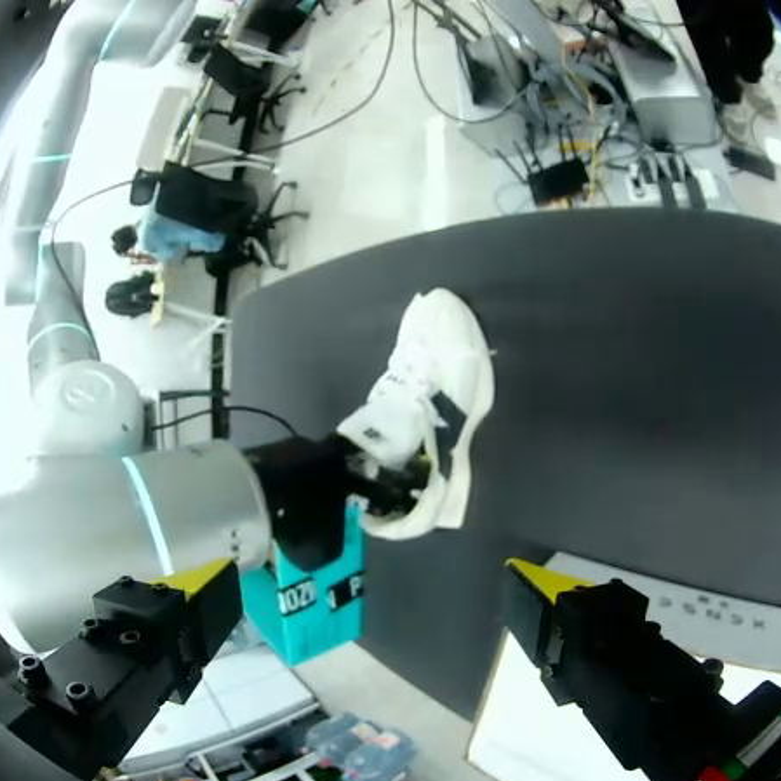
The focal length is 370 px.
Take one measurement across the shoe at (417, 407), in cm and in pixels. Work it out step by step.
Real size ~ 28.4 cm
Edges: (385, 538), (446, 291)
Size in pixels = sqrt((446 - 385)**2 + (538 - 291)**2) = 254 px
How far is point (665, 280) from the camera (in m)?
0.235
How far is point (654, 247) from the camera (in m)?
0.236
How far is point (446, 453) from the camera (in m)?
0.447
